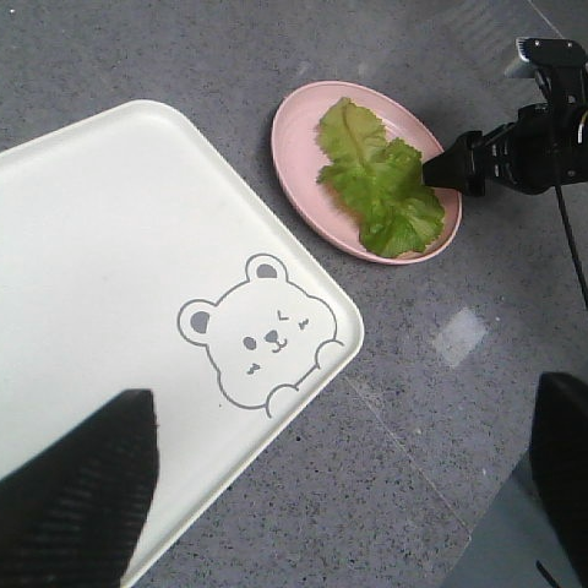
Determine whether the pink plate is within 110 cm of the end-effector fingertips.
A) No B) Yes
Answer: B
